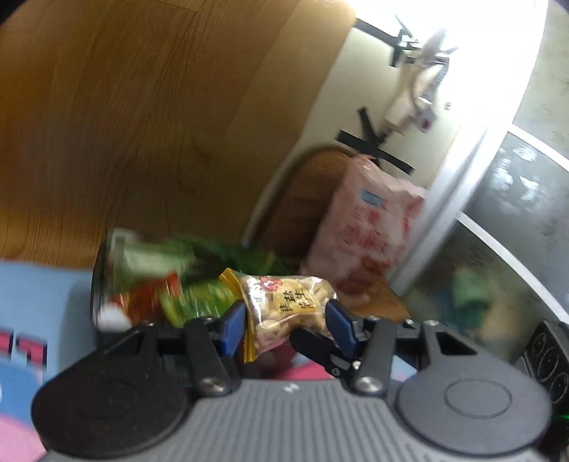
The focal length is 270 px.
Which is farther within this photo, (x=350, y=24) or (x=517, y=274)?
(x=517, y=274)

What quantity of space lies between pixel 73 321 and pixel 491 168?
768mm

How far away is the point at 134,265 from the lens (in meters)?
0.219

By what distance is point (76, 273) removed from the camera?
22.5cm

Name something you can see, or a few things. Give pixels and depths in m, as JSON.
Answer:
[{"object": "open dark box", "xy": [103, 277], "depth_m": 0.167}]

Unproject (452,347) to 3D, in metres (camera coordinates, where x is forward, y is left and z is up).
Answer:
(0.074, -0.056, -0.036)

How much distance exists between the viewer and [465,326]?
0.501 meters

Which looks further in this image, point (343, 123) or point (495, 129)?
point (495, 129)

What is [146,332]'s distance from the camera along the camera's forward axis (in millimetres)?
79

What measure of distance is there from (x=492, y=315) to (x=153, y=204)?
2.197ft

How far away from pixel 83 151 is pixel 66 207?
7.2 cm

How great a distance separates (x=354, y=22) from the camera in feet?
0.772

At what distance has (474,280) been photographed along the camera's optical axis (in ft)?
1.631

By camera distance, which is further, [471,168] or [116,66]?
[471,168]

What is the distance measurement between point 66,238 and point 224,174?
0.705 feet

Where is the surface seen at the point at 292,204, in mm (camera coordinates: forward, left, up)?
(370, -2, 55)

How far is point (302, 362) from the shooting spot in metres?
0.284

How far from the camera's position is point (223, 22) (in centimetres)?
17.8
